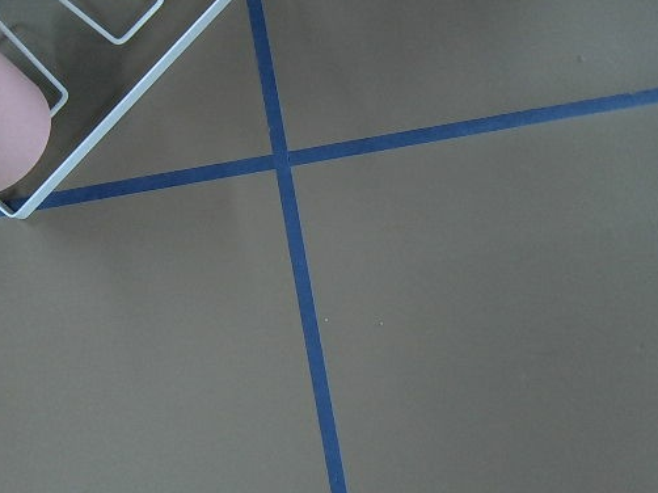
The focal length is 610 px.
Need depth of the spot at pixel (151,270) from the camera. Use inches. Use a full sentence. Relative to the camera, the spot at pixel (151,270) sits at a depth of 15.7 in.
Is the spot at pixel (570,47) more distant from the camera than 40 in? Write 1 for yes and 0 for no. 0
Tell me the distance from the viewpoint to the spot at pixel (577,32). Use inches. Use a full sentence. The spot at pixel (577,32) lies at roughly 16.1 in from the camera.
